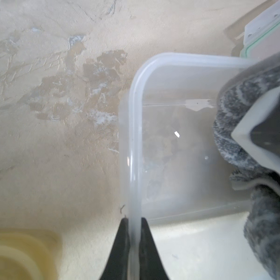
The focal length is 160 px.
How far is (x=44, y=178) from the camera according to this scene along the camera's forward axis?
14.7cm

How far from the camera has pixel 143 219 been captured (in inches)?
3.59

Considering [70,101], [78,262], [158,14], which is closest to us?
[78,262]

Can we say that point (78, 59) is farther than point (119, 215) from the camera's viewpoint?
Yes

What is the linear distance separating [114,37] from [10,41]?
0.391ft

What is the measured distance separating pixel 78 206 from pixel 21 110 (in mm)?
108

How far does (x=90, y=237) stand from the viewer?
14.3cm

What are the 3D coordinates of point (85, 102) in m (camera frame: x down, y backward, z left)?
(-0.040, -0.170, 0.061)

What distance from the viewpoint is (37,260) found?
132 millimetres

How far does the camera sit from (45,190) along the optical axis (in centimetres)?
14.5

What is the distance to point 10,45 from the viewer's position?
0.168 metres

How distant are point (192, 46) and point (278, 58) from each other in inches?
6.29

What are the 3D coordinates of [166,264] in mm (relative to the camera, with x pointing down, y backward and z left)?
(109, -150, -25)

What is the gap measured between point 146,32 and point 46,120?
0.164 metres

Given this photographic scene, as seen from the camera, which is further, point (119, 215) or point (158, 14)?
point (158, 14)

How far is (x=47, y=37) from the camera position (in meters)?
0.179

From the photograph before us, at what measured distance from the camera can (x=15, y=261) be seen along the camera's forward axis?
0.129 metres
